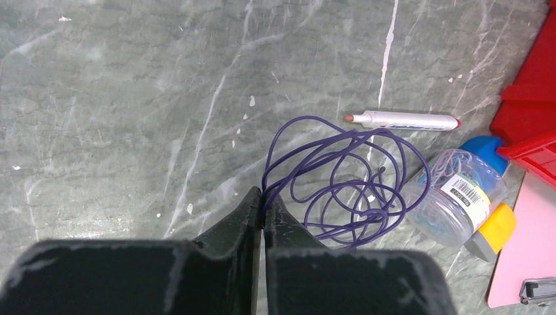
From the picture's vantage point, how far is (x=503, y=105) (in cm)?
25.9

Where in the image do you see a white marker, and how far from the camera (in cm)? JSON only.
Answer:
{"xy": [402, 119], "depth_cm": 21.8}

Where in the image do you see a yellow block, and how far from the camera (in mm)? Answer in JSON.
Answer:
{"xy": [492, 230], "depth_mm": 267}

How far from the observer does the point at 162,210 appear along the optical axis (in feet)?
0.604

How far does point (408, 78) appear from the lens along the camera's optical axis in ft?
0.734

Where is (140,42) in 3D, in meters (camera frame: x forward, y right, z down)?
(0.159, -0.078, -0.066)

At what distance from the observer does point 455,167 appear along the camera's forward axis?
212mm

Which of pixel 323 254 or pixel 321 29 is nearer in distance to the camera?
pixel 323 254

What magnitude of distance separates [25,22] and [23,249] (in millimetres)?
125

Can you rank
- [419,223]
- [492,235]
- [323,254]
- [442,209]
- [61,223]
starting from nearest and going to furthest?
[323,254] → [61,223] → [442,209] → [419,223] → [492,235]

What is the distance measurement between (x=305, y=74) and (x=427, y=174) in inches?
4.84

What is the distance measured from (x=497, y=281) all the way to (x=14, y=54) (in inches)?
18.48

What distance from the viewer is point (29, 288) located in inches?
1.21

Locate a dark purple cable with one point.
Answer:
[375,212]

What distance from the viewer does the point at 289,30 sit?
0.607ft

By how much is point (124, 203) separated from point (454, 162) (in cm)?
23.5

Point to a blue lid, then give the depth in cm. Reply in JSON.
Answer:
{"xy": [486, 150], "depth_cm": 24.3}

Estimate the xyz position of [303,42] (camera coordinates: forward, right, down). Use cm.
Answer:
(19.0, 1.7, -7.8)

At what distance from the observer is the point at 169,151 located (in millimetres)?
177

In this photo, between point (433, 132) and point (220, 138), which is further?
point (433, 132)

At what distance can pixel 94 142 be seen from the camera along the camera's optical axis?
16.3cm
